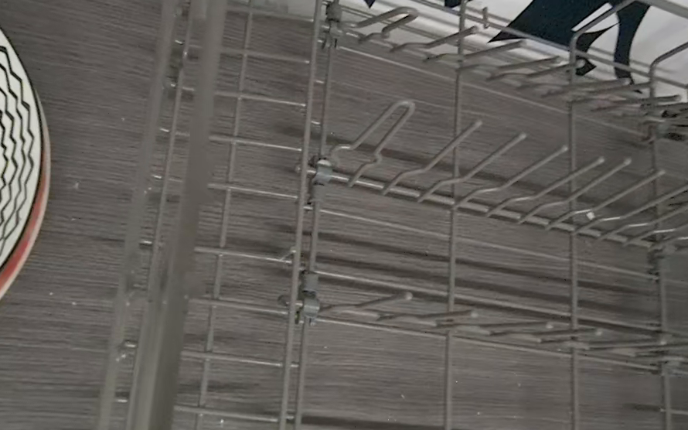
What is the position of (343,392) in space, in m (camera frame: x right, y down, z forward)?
(-0.003, 0.117, 0.369)

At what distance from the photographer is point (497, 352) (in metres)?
0.43

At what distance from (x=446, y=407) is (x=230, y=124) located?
25.0 centimetres

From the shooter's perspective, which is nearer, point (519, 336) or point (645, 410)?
point (519, 336)

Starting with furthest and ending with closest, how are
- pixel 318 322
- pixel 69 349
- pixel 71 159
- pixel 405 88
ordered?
pixel 405 88 > pixel 318 322 > pixel 71 159 > pixel 69 349

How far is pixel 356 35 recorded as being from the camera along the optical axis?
0.44m

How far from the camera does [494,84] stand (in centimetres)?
49.7

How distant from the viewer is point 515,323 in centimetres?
43.7

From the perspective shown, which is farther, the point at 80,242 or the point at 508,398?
the point at 508,398

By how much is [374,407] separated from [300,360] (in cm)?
6.9

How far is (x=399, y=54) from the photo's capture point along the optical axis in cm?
45.9

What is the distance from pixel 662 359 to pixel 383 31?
361mm

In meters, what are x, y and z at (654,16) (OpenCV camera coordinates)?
(0.256, -0.157, 0.499)

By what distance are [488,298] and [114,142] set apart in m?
0.31

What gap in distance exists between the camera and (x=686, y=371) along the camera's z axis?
0.52 m

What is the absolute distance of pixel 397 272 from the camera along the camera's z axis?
1.341 feet

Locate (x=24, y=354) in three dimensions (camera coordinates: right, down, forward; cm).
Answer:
(-19.4, 7.9, 28.3)

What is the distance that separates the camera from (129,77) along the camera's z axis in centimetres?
34.7

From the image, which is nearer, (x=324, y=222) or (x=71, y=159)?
(x=71, y=159)

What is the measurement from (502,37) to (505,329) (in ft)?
0.80

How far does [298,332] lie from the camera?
36.2 cm

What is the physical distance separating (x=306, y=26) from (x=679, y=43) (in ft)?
1.15

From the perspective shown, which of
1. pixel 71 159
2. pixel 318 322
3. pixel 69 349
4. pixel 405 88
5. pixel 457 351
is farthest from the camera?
pixel 405 88
